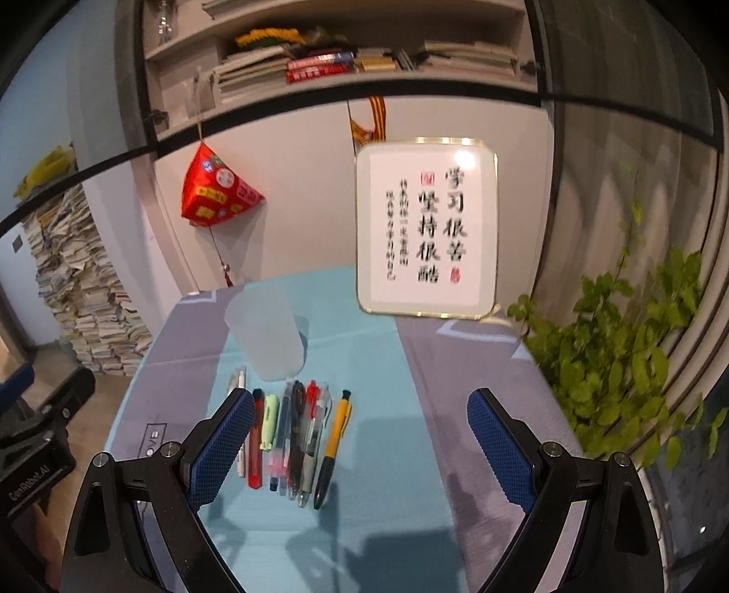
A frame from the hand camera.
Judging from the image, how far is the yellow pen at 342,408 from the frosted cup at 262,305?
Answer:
0.149 metres
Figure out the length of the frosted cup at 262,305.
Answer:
0.118 metres
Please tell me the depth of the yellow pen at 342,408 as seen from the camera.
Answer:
0.278 metres
